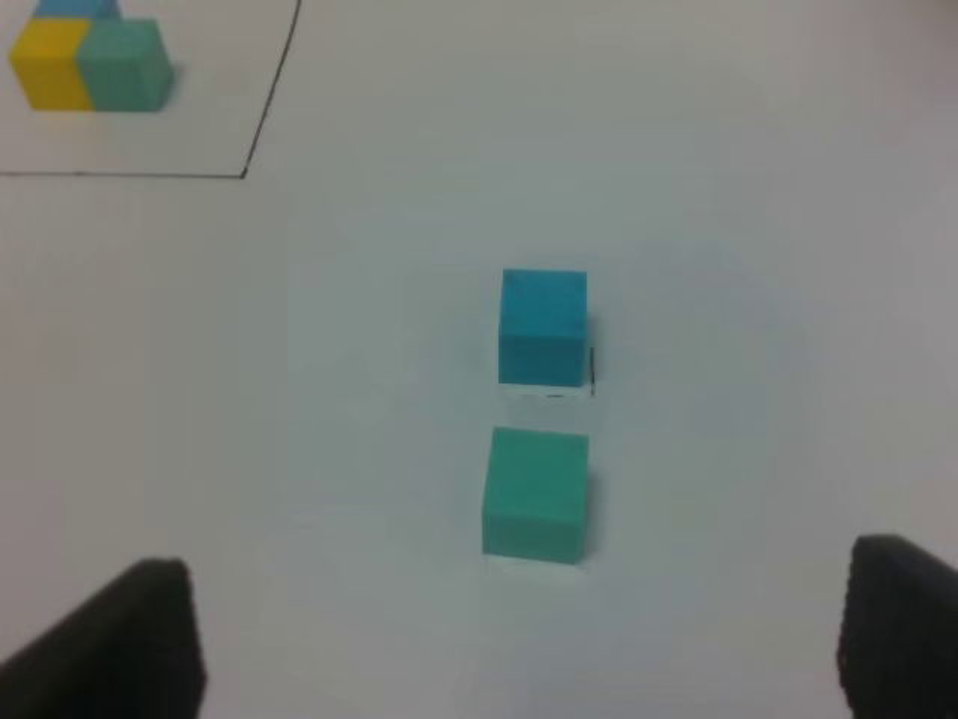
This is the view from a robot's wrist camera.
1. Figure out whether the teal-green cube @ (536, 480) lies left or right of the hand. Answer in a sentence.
For alignment with the teal-green cube @ (536, 480), the direction of travel is right.
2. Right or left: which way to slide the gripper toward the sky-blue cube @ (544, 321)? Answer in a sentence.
To reach the sky-blue cube @ (544, 321), the hand has to go right.
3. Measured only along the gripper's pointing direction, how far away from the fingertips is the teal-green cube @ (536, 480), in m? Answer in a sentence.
Along the tool axis, the teal-green cube @ (536, 480) sits beyond the tool tip by 0.223 metres.
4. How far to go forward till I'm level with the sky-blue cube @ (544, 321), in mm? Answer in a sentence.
Projected onto the approach axis, the distance from the fingertips to the sky-blue cube @ (544, 321) comes to 292 millimetres.
